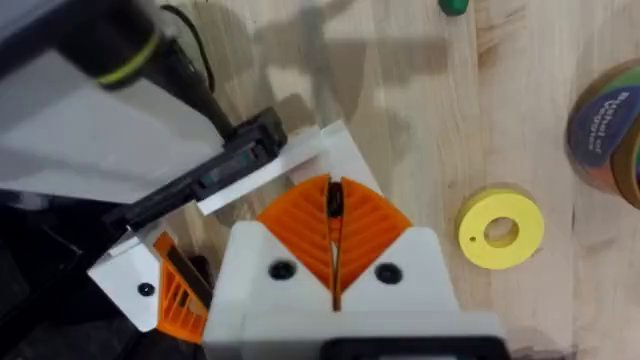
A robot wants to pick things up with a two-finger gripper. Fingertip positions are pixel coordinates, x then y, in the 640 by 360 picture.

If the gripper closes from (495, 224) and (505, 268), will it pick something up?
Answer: Yes

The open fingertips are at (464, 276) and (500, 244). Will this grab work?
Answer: No

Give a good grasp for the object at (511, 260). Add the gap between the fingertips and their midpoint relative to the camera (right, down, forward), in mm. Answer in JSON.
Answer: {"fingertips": [[456, 258], [494, 228]], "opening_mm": 53, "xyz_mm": [166, 76, 402]}

